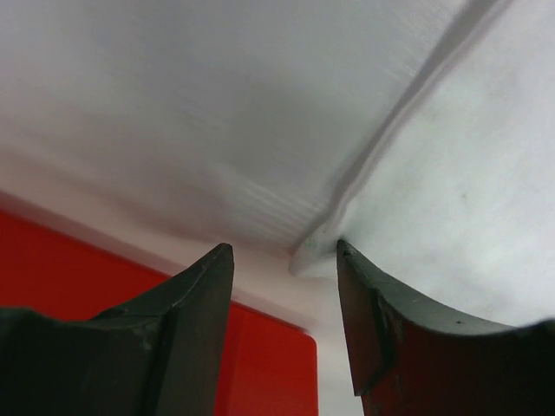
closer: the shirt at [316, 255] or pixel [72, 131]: pixel [72, 131]
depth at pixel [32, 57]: 10 cm
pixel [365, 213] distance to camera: 13 cm
